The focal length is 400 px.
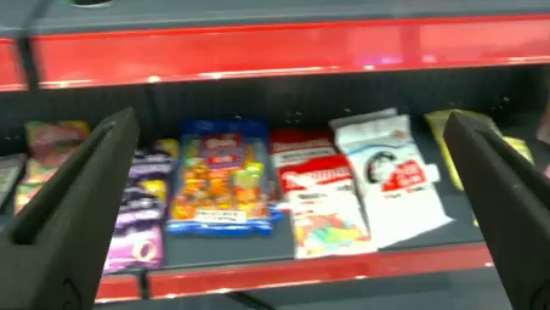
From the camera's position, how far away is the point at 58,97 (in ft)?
2.285

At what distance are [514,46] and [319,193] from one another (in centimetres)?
37.6

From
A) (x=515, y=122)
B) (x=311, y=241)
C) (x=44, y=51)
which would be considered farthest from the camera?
(x=515, y=122)

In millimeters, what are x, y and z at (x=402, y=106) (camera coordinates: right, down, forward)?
(255, -97, 800)

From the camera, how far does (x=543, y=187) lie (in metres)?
0.095

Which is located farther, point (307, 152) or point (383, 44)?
point (307, 152)

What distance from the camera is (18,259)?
0.239 ft

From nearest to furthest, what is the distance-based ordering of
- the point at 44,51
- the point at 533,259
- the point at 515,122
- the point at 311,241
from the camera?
1. the point at 533,259
2. the point at 44,51
3. the point at 311,241
4. the point at 515,122

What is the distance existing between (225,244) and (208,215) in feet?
0.171

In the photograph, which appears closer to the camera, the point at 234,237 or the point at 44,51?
the point at 44,51

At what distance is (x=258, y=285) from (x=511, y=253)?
0.543m

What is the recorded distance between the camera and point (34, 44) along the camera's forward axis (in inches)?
11.42

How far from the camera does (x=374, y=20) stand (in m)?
0.311

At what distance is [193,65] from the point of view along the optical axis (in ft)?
1.000

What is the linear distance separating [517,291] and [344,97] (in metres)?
0.687

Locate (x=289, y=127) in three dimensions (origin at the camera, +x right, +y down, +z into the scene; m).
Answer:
(0.028, -0.055, 0.798)

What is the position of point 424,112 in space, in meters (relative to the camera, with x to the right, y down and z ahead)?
(0.306, -0.087, 0.823)

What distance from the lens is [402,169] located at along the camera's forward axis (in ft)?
2.230

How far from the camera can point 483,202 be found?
10.9cm

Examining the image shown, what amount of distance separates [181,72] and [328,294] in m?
0.812

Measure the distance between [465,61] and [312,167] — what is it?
0.375 meters

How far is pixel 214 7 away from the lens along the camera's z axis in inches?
12.25

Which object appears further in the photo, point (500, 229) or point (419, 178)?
point (419, 178)
